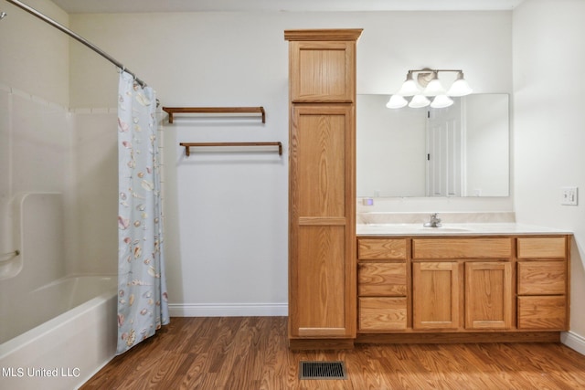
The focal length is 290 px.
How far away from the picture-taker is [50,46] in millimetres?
2371

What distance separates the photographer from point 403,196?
8.34 feet

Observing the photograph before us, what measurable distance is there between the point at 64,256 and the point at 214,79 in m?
1.99

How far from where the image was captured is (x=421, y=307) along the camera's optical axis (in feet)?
6.56

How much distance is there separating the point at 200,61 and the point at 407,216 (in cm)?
227

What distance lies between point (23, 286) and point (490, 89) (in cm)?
402

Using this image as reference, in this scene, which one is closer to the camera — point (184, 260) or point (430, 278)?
point (430, 278)

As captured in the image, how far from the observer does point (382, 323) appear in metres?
1.99

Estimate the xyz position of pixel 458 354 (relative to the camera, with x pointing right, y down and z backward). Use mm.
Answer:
(1117, 1077, -1943)

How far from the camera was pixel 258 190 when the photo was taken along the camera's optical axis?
8.36ft

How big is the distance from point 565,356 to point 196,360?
7.98 ft

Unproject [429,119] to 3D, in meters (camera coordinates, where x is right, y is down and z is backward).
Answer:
(1.18, -0.66, -2.50)

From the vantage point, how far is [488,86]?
2.54 m

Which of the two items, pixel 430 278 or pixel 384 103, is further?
pixel 384 103

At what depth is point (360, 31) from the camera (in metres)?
1.89

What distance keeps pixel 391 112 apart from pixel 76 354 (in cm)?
278

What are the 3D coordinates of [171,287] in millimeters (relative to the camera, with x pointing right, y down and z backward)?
(-1073, 818, -2557)

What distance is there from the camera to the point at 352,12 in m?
2.53

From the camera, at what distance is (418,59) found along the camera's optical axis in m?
2.54

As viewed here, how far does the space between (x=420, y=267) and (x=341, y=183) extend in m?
0.81

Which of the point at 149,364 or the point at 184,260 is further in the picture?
the point at 184,260
